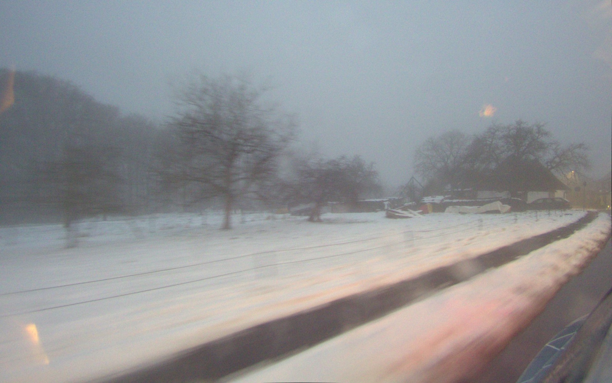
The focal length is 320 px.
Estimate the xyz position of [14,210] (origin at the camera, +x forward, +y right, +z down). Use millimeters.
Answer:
(12088, -10988, 838)

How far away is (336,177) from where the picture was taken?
24.3 metres

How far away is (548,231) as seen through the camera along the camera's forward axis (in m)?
10.8

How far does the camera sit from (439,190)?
164 feet

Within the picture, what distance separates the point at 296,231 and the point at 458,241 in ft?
29.6

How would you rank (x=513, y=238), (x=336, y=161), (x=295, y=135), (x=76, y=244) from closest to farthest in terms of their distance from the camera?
1. (x=513, y=238)
2. (x=76, y=244)
3. (x=295, y=135)
4. (x=336, y=161)

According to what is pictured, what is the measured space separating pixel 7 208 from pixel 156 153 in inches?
243

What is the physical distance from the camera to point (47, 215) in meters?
11.6

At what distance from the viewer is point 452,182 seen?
3908cm

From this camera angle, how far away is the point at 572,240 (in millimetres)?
8677

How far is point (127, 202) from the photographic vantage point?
1285 centimetres

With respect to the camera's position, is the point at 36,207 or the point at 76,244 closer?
the point at 36,207

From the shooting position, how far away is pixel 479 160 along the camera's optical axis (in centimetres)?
3388

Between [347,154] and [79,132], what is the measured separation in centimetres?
1766

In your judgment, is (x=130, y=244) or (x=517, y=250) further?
(x=130, y=244)

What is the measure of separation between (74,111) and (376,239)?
36.0 feet

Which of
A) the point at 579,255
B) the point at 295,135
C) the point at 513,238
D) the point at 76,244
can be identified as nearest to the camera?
the point at 579,255

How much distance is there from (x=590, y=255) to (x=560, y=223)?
23.7ft

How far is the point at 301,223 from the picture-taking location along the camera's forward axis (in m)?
21.3

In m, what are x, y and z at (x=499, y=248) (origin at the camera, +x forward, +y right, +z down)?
(7.59, 4.74, 1.40)

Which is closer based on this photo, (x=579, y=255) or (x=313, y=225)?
(x=579, y=255)

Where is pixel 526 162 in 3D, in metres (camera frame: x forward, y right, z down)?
(30.67, 21.71, -2.36)

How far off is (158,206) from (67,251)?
6.13 metres
